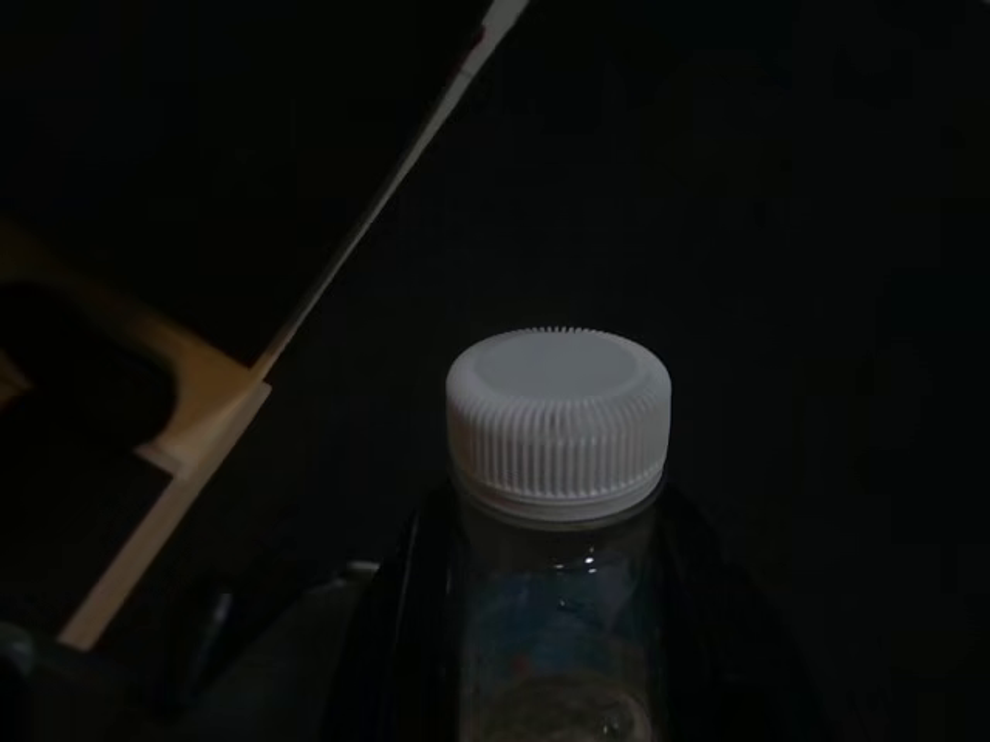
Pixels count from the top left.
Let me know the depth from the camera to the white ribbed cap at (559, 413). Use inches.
I'd say 2.7 in.

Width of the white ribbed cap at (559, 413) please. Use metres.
It measures about 0.027 m.

